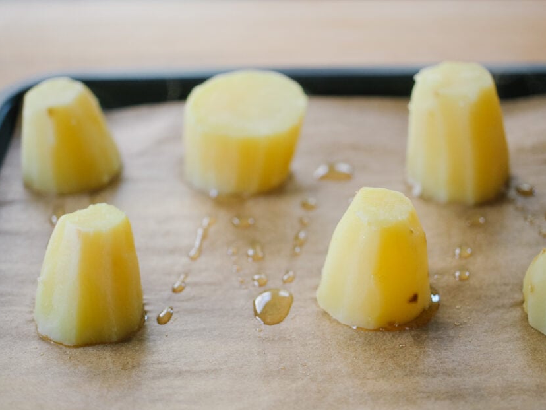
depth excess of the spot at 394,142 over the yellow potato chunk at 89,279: 119mm.
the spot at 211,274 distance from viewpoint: 492mm.
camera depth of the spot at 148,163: 563mm.
